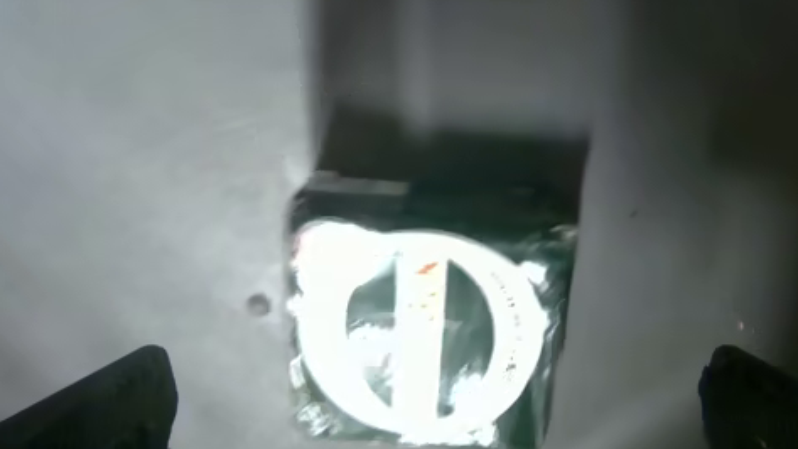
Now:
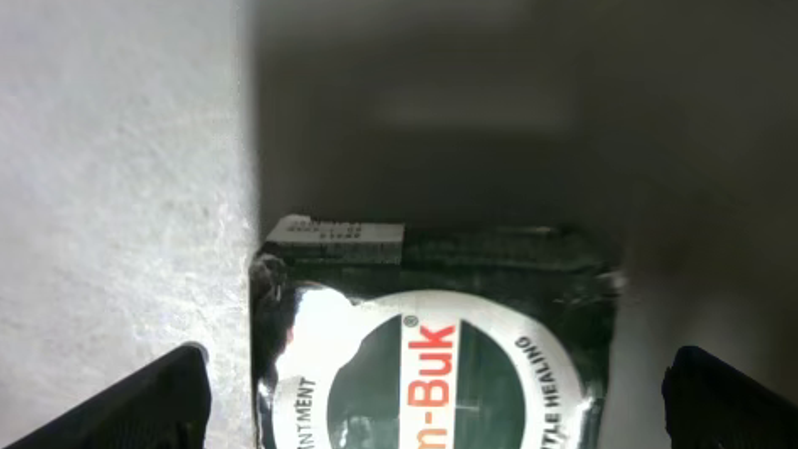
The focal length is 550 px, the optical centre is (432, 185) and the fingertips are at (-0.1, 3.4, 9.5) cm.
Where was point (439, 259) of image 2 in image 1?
[434, 207]
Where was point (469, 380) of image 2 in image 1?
[454, 304]
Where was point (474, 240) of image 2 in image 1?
[463, 195]
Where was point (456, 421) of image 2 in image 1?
[443, 335]
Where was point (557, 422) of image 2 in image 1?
[521, 340]
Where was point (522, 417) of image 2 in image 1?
[491, 335]
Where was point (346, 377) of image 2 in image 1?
[359, 295]
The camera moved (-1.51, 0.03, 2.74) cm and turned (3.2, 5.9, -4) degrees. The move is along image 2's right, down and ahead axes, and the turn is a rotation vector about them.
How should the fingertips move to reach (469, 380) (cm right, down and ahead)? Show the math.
Same point in image 1: (454, 304)
Lens distortion: small
Without the rotation = (454, 304) rotated by (-3.2, -5.9, 4) degrees = (388, 336)
Disparity in x = 388 − 469 = -81 px
Pixels from centre = 388 − 432 = -44 px
Depth = (focal length × move right − pixels from centre × move ahead) ÷ disparity = (550 × (-1.51) − (-44) × 2.74) ÷ (-81) = (-830.5 − (-120.56)) ÷ (-81) = -709.94 ÷ (-81) = 8.8 cm
Right of the camera = (x − centre x) × depth ÷ focal length = (469 − 432) × 8.8 ÷ 550 = 0.6 cm
Down from the camera = (y − centre y) × depth ÷ focal length = (380 − 185) × 8.8 ÷ 550 = 3.1 cm
From the fingertips = (right, down, depth) − fingertips = (0.6, 3.1, 8.8) − (-0.1, 3.4, 9.5) = (0.7, -0.3, -0.7) cm
If I closed now, would that point be between the fingertips? yes
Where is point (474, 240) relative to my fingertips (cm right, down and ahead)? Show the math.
Same point in image 1: (463, 195)
Lens distortion: small
Without the rotation = (463, 195) rotated by (-3.2, -5.9, 4) degrees = (405, 226)
Disparity in x = 405 − 474 = -69 px
Pixels from centre = 405 − 432 = -27 px
Depth = (focal length × move right − pixels from centre × move ahead) ÷ disparity = (550 × (-1.51) − (-27) × 2.74) ÷ (-69) = (-830.5 − (-73.98)) ÷ (-69) = -756.52 ÷ (-69) = 11.0 cm
Right of the camera = (x − centre x) × depth ÷ focal length = (474 − 432) × 11.0 ÷ 550 = 0.8 cm
Down from the camera = (y − centre y) × depth ÷ focal length = (240 − 185) × 11.0 ÷ 550 = 1.1 cm
From the fingertips = (right, down, depth) − fingertips = (0.8, 1.1, 11.0) − (-0.1, 3.4, 9.5) = (0.9, -2.3, 1.5) cm
If I closed now, would that point be between the fingertips? no
